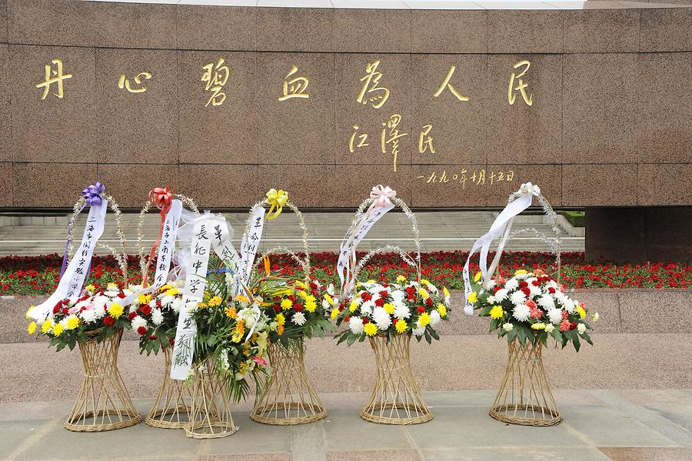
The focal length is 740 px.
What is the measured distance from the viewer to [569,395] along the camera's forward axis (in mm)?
6020

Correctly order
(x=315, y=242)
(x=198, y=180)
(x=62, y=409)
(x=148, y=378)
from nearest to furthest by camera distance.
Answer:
(x=62, y=409) → (x=148, y=378) → (x=198, y=180) → (x=315, y=242)

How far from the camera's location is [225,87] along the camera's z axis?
1023 cm

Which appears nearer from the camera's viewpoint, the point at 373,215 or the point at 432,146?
the point at 373,215

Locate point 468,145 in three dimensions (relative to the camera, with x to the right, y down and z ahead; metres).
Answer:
(1.74, -1.20, 10.48)

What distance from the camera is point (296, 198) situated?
10.4 m

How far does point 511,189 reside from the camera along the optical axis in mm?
10578

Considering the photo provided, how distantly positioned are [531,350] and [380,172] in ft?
18.1

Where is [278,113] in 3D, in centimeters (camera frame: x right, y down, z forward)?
(-94, -163, 1030)

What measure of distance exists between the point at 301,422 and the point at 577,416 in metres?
2.00

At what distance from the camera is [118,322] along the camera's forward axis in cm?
499

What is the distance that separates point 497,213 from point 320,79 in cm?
1608

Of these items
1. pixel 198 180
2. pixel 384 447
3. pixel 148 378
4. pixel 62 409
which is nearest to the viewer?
pixel 384 447

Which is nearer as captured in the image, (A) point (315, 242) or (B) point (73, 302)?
(B) point (73, 302)

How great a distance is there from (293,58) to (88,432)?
6561mm

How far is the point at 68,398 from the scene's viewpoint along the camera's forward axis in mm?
6078

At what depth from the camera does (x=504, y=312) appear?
5.18 metres

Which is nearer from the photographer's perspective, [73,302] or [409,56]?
[73,302]

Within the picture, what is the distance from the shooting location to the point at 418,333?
16.6 feet

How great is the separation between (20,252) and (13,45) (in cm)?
1128

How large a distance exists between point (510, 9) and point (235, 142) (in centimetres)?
436

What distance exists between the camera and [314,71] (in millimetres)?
10320

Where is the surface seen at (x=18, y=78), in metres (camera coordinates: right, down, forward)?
(-4.39, -2.03, 9.91)
